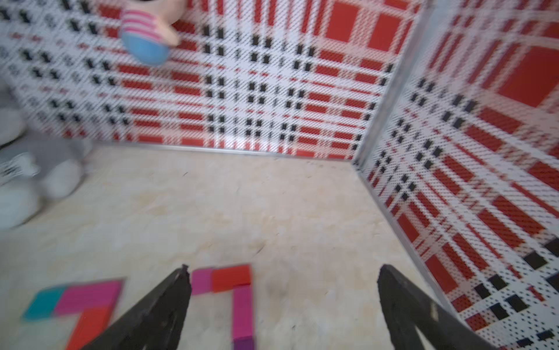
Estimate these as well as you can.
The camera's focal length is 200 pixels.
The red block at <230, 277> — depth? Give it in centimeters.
31.8
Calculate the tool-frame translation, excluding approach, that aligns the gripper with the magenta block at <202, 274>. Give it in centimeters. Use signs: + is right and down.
[-13.0, +19.5]
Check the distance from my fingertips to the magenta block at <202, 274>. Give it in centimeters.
28.1
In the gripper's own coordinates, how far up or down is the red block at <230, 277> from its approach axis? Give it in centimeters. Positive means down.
+19.6
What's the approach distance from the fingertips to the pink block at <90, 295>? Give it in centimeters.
10.5
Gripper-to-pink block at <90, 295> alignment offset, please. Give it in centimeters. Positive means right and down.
[-26.3, +17.3]
